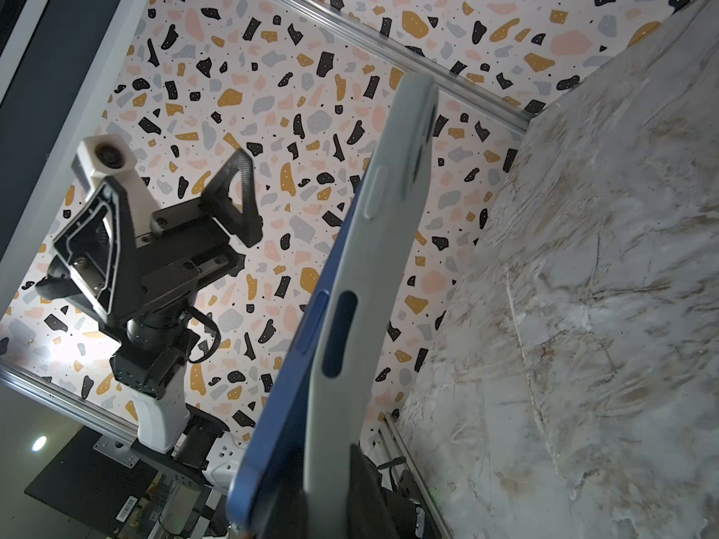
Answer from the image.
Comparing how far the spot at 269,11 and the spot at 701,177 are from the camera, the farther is the spot at 269,11.
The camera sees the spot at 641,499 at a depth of 0.267 m.
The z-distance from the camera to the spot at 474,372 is 0.540 m.
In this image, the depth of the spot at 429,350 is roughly 0.738 m.
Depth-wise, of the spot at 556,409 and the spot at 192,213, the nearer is the spot at 192,213.
